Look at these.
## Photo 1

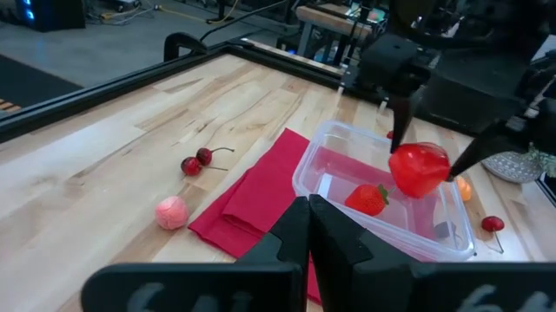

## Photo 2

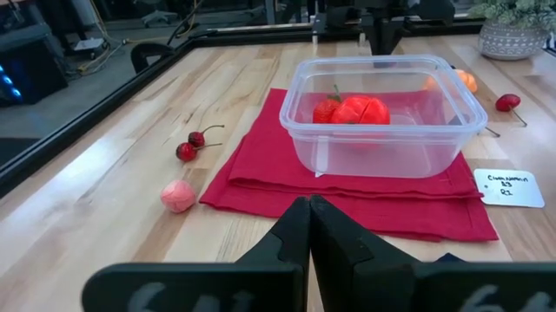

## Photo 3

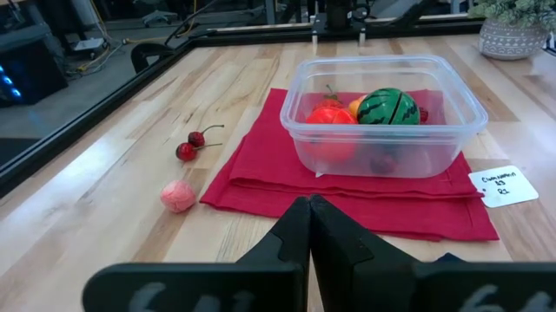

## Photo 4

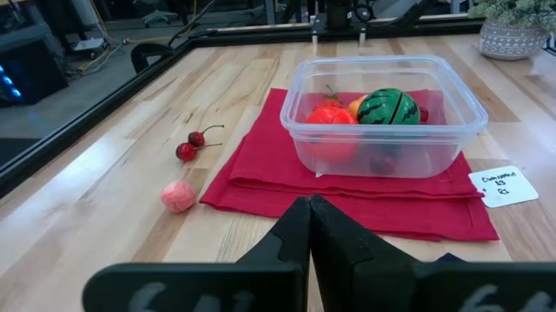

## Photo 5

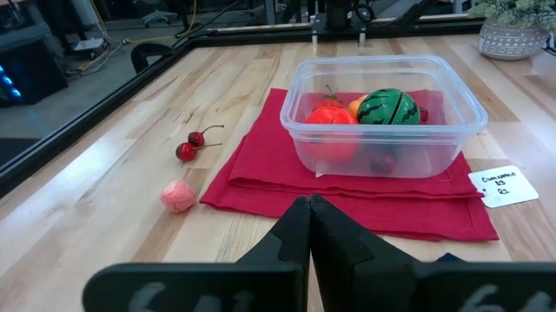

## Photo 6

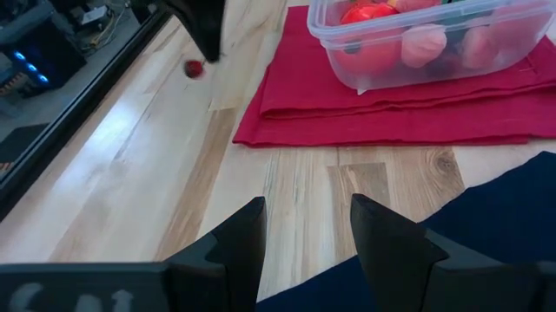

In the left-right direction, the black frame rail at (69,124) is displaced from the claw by 27.7 cm left.
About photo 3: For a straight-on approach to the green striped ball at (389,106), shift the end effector 9.3 cm right and 1.1 cm up.
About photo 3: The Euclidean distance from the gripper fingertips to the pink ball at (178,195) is 18.4 cm.
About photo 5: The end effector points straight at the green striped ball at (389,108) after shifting 9.2 cm right and 1.0 cm up.
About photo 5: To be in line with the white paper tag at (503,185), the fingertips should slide 19.0 cm right.
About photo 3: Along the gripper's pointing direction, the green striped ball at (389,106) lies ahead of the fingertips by 17.4 cm.
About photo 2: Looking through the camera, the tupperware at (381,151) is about 25.4 cm away.
